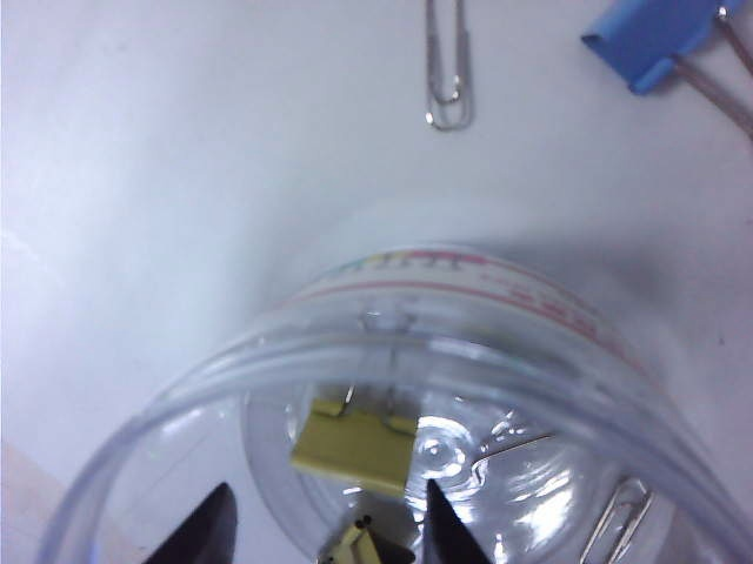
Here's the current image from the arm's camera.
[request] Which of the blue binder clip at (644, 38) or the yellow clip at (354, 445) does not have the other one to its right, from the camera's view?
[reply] the blue binder clip
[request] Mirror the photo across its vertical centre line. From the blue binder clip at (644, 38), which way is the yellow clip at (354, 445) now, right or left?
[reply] right
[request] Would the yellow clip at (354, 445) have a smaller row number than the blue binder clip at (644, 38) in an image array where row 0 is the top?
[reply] no
